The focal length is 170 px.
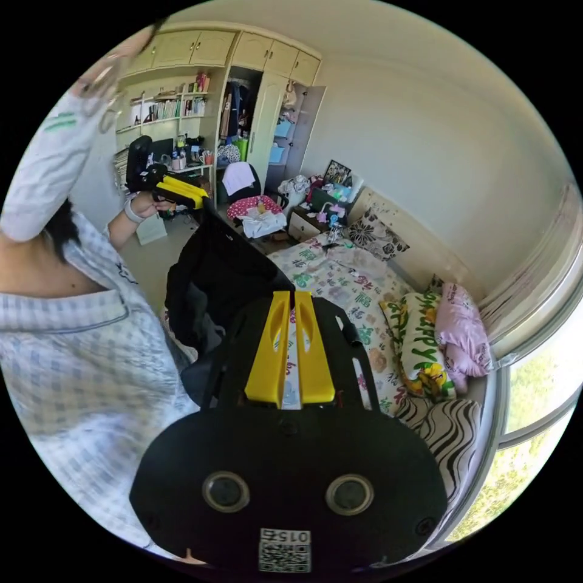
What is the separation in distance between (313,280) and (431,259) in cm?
135.5

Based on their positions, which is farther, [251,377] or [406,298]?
[406,298]

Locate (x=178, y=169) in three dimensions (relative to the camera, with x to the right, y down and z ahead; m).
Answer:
(-1.264, -1.422, 1.336)

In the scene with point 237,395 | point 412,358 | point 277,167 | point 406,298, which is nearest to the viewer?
point 237,395

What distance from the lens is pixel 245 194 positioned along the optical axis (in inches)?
62.47

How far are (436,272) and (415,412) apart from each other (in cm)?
142.6

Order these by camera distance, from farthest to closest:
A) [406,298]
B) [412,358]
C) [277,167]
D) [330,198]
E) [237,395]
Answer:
[277,167] → [330,198] → [406,298] → [412,358] → [237,395]

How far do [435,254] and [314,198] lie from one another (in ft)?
5.05

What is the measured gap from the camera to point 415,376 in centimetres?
85.2

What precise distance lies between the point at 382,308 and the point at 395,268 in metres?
0.75

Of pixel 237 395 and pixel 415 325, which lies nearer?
pixel 237 395

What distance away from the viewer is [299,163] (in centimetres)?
207.5

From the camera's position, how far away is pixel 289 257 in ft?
4.80

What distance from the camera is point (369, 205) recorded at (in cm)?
173.5

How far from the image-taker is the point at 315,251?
160.6cm

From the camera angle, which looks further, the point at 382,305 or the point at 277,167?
the point at 277,167

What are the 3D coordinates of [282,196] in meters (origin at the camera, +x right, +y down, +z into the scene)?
(-0.121, -1.219, 1.875)

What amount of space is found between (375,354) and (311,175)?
2.34 metres

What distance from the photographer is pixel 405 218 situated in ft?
4.96

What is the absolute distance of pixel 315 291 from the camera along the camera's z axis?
4.107ft

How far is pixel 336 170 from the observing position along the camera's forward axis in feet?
5.88

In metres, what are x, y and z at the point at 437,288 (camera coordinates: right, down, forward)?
(1.494, -0.082, 1.376)

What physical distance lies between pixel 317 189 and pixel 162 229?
2.01 m
